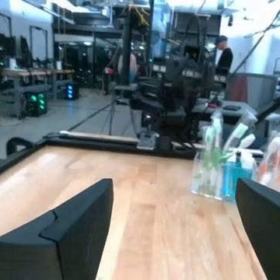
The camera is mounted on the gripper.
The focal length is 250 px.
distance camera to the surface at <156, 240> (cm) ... 38.9
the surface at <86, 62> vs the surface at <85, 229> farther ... surface at <86, 62>
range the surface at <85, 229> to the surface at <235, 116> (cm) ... 132.0
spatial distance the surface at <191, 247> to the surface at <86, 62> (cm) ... 569.3
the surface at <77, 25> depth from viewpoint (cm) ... 545.0
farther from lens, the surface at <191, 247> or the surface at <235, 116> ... surface at <235, 116>
